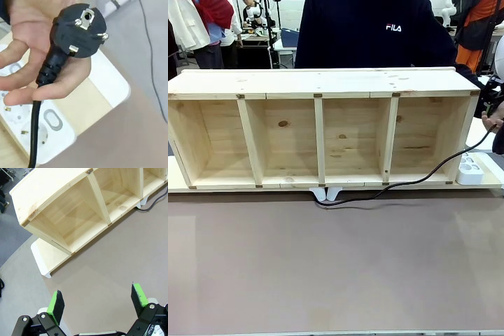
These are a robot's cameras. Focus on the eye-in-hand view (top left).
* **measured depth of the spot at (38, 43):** 233 millimeters
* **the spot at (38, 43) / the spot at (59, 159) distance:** 243 millimeters
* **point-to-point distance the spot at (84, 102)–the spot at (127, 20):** 1101 millimeters
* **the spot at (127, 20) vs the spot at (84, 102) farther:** the spot at (127, 20)
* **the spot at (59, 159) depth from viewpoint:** 411 millimeters
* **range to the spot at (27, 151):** 333 millimeters
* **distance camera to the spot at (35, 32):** 230 millimeters
